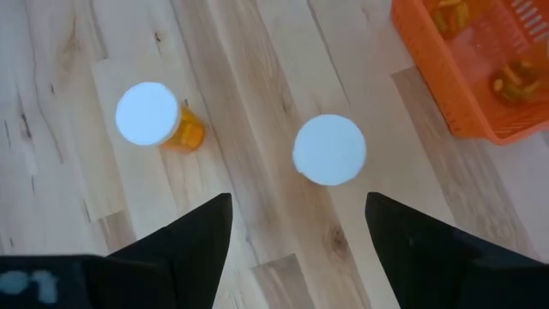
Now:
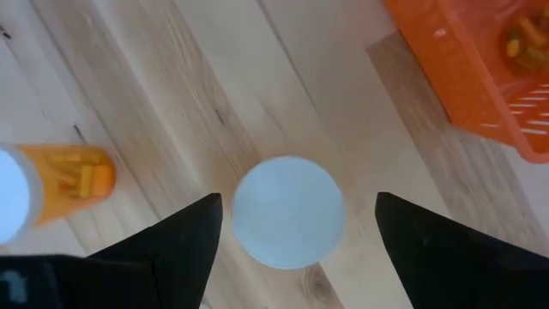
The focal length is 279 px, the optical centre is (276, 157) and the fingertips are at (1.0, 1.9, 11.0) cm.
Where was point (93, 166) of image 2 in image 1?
[193, 125]
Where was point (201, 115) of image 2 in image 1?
[271, 105]
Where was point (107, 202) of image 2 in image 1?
[194, 153]
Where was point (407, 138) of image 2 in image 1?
[417, 140]
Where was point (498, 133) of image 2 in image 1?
[477, 129]
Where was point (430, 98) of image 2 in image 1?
[436, 115]
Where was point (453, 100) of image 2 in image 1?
[450, 114]
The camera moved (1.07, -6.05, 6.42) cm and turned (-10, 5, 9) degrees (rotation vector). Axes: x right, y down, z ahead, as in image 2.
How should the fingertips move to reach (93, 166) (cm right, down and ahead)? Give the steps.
In image 1: (193, 125)
Lens distortion: small
With the camera's turn undone = (193, 125) rotated by (10, -5, -9) degrees = (154, 89)
Disparity in y = 89 - 166 = -77 px
Pixels from centre = 89 - 157 = -68 px
Depth = (focal length × move down - pixels from centre × move ahead) / disparity = (279 × (-6.05) - (-68) × 6.42) / (-77) = (-1687.95 - (-436.56)) / (-77) = -1251.39 / (-77) = 16.3 cm
Right of the camera ≈ -10.9 cm
Down from the camera ≈ 0.5 cm
From the fingertips = (right, down, depth) - fingertips = (-10.9, 0.5, 16.3) - (1.0, 1.9, 11.0) = (-11.9, -1.4, 5.3) cm
Would closing now pinch that exact spot? no
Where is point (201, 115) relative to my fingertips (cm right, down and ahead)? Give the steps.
In image 1: (271, 105)
Lens distortion: small
With the camera's turn undone = (271, 105) rotated by (10, -5, -9) degrees = (233, 56)
Disparity in y = 56 - 115 = -59 px
Pixels from centre = 56 - 157 = -101 px
Depth = (focal length × move down - pixels from centre × move ahead) / disparity = (279 × (-6.05) - (-101) × 6.42) / (-59) = (-1687.95 - (-648.42)) / (-59) = -1039.53 / (-59) = 17.6 cm
Right of the camera = (x - centre x) × depth / focal length = (201 - 276) × 17.6 / 279 = -4.7 cm
Down from the camera = (y - centre y) × depth / focal length = (115 - 157) × 17.6 / 279 = -2.6 cm
From the fingertips = (right, down, depth) - fingertips = (-4.7, -2.6, 17.6) - (1.0, 1.9, 11.0) = (-5.7, -4.5, 6.6) cm
Would closing now pinch that exact spot? no
